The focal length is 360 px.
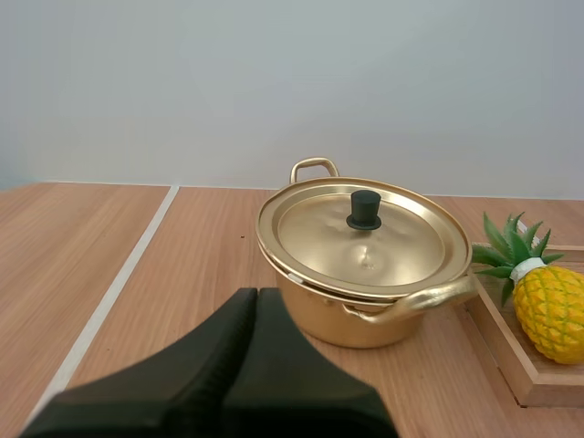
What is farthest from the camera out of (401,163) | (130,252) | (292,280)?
(401,163)

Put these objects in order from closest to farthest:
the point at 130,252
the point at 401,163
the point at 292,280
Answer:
1. the point at 292,280
2. the point at 130,252
3. the point at 401,163

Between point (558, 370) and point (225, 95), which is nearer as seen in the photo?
point (558, 370)

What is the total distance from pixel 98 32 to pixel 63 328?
1.032 ft

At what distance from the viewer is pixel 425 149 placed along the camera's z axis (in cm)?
46.9

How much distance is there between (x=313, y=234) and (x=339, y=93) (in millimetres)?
224

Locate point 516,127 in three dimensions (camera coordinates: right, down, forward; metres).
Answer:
(0.282, -0.111, 0.454)

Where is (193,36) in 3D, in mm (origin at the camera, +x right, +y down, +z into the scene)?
(-114, -197, 394)

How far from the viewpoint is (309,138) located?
461 millimetres

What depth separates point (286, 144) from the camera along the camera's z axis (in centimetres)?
46.5

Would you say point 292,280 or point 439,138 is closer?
point 292,280

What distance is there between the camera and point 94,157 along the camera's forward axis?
1.548ft

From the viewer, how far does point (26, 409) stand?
226 mm

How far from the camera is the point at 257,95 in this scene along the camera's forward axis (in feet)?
1.411

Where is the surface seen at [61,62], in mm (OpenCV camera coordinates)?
(-272, -175, 408)

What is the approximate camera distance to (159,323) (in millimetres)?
289

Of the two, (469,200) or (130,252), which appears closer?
(130,252)

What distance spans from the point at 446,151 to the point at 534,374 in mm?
306

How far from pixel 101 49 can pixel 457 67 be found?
1.348 feet

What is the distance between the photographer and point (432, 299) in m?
0.203

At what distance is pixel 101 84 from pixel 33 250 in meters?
0.205

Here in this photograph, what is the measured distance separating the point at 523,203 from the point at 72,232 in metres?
0.578

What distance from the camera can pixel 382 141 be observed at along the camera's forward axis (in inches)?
18.24
